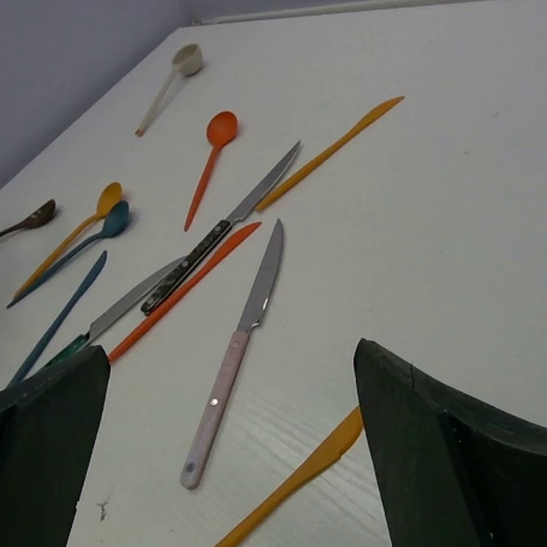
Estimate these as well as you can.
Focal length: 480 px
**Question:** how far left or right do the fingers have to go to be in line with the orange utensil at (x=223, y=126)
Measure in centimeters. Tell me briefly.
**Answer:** It's 2.1 cm to the left.

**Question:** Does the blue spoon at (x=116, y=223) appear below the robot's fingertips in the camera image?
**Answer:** No.

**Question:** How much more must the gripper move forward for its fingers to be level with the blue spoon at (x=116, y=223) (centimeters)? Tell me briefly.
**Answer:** 30.4 cm along the approach axis.

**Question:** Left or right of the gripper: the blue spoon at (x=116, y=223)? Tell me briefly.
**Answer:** Easy: left.

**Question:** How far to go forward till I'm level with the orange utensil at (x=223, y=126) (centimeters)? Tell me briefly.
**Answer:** About 40.5 cm, forward only.

